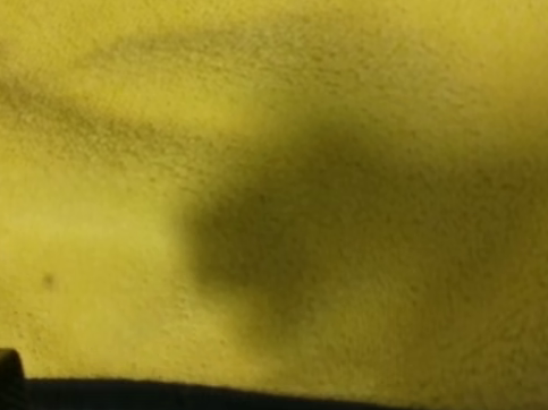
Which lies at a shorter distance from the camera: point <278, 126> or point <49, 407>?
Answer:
point <278, 126>
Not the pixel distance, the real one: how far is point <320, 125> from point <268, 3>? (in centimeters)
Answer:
2 cm
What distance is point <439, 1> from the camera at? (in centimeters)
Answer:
11 cm
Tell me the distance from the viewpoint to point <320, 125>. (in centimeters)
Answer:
12 cm
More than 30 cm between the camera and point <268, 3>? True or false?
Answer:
false
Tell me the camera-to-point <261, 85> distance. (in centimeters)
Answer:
12 cm
